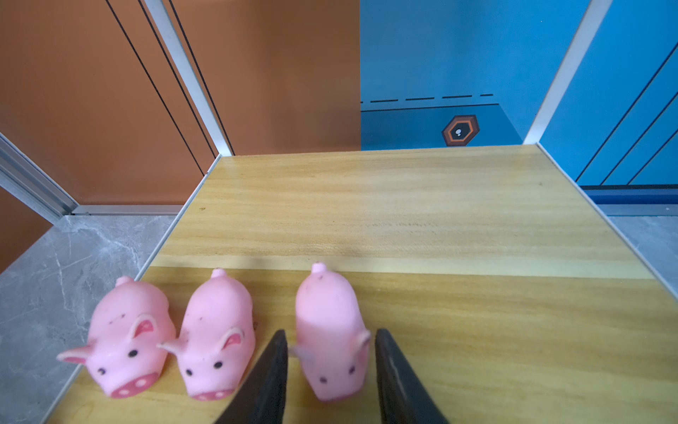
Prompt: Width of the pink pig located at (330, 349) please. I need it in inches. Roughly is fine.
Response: 1

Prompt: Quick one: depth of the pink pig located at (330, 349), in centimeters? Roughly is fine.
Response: 9

